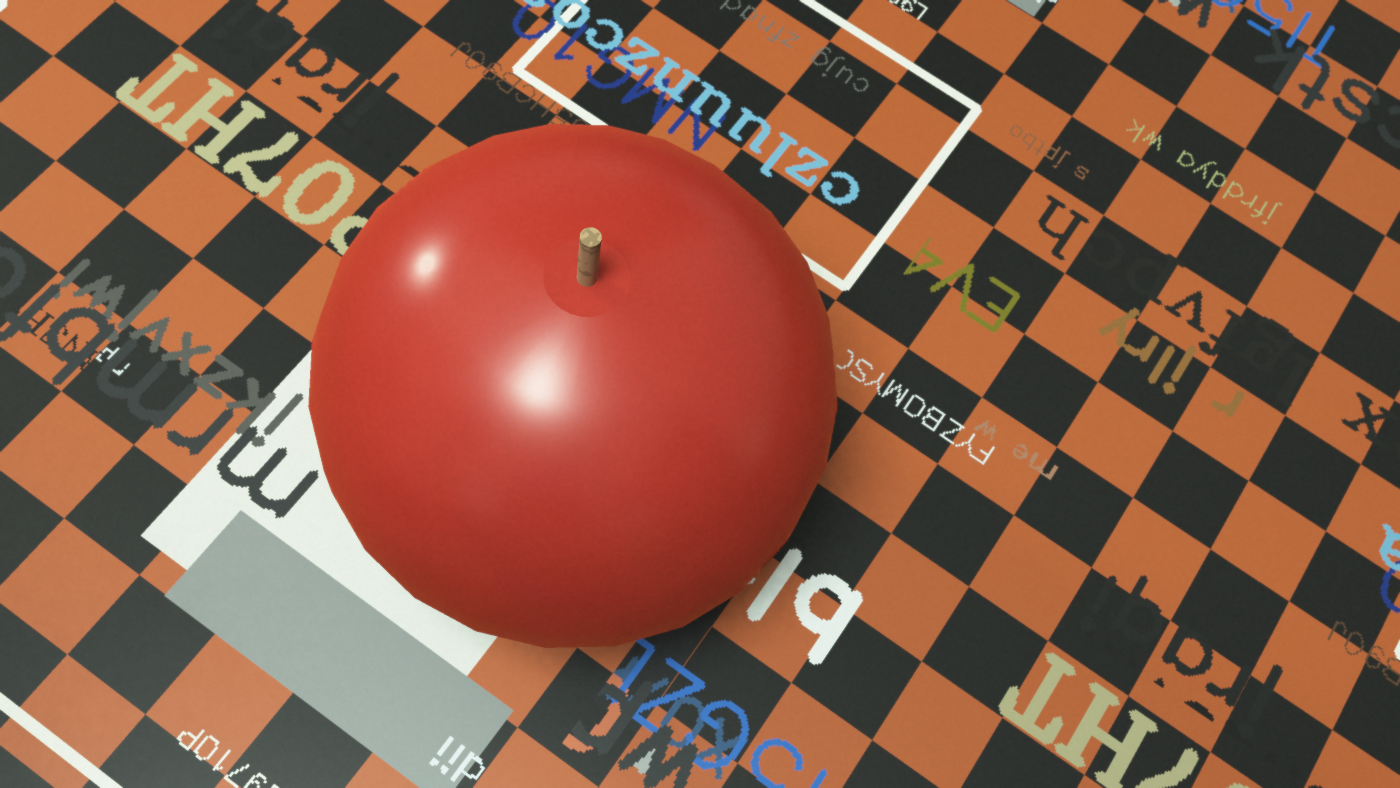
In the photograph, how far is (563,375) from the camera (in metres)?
0.172

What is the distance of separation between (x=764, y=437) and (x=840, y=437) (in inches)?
2.58

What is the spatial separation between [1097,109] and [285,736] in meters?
0.183

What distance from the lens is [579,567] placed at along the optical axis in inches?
7.02

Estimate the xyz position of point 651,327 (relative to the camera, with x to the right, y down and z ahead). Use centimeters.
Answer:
(-0.6, -0.8, 17.5)

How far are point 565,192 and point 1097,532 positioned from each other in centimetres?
11.5

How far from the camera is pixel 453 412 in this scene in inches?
6.82

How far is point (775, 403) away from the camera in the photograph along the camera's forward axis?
183mm

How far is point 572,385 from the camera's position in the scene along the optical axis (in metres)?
0.172

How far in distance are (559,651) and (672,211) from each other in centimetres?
7.8

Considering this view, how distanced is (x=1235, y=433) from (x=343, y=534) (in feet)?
0.499

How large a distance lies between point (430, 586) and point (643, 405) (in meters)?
0.039

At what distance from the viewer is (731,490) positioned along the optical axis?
180 millimetres

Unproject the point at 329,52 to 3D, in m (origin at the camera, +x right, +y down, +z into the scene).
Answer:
(-0.067, -0.062, 0.263)

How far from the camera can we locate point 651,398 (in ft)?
0.569

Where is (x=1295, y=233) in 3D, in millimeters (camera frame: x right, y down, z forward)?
(111, -30, 271)

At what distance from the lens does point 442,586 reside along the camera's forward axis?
186 millimetres

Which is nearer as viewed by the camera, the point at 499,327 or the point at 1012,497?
the point at 499,327

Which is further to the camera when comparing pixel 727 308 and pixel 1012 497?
pixel 1012 497

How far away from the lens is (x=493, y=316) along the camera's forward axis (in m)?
0.174

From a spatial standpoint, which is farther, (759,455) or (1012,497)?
(1012,497)
